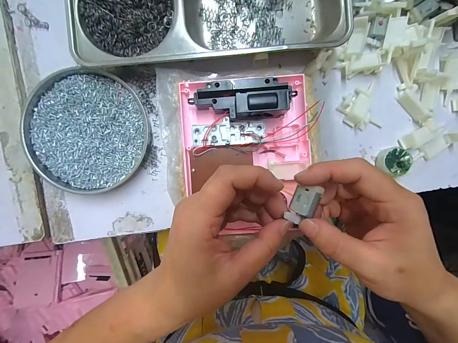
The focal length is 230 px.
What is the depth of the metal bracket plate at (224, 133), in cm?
24.2
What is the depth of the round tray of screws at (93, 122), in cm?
26.3
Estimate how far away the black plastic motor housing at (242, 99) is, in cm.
22.6
